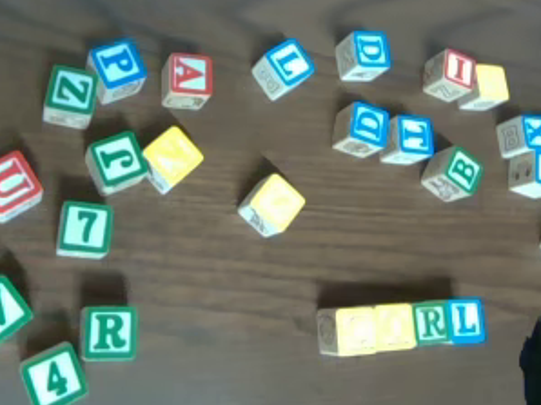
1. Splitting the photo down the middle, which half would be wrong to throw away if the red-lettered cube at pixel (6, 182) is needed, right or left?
left
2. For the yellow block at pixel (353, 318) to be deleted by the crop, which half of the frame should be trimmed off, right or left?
right
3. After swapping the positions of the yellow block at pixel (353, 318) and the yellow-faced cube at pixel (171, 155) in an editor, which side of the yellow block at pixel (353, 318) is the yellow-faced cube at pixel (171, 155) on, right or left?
right
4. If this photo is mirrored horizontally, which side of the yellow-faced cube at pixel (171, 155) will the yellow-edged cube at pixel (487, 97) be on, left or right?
left
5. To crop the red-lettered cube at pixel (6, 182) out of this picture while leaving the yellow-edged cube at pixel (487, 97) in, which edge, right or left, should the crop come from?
left
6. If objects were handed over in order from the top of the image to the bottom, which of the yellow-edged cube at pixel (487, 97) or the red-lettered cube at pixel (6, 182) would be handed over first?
the yellow-edged cube
